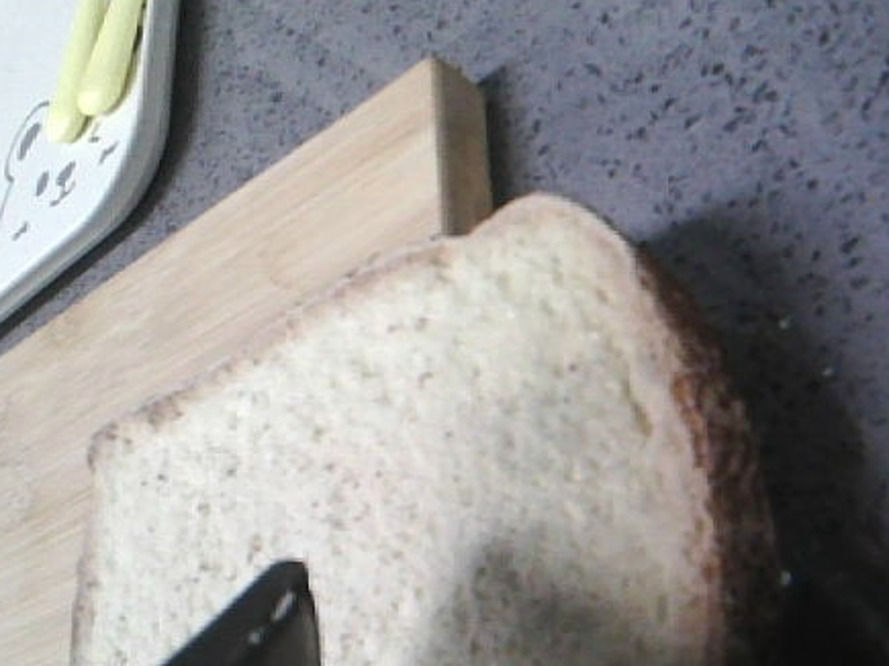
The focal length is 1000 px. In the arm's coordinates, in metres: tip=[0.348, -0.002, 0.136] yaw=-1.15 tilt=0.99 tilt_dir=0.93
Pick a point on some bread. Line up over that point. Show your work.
Bread: pixel (495, 442)
Where the gripper would land: (599, 632)
Gap right in the image ≈ -0.016 m
Gap up in the image ≈ 0.028 m
Image right, in the arm's axes = (cos(yaw), sin(yaw)) = (cos(-1.15), sin(-1.15)) = (0.408, -0.913)
Image up, in the arm's axes = (-sin(yaw), cos(yaw)) = (0.913, 0.408)
Move = gap right × image right + gap up × image up = -0.016 × (0.408, -0.913) + 0.028 × (0.913, 0.408) = (0.019, 0.026) m
New position = tip + move = (0.348, -0.002) + (0.019, 0.026) = (0.367, 0.024) m
Length of the move = √(0.019² + 0.026²) = 0.032 m
Lined up before the move (within 0.02 m)? 0.032 ≥ 0.02, so no
